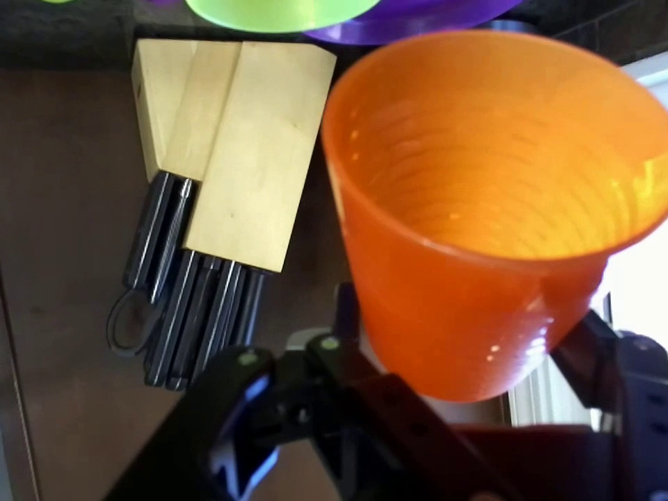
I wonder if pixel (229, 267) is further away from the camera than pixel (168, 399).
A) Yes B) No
B
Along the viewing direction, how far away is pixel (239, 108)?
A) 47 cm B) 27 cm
A
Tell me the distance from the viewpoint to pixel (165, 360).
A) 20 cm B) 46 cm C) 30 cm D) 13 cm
B
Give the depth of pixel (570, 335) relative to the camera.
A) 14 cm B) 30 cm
A
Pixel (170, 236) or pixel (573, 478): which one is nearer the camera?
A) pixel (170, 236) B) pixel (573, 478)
B
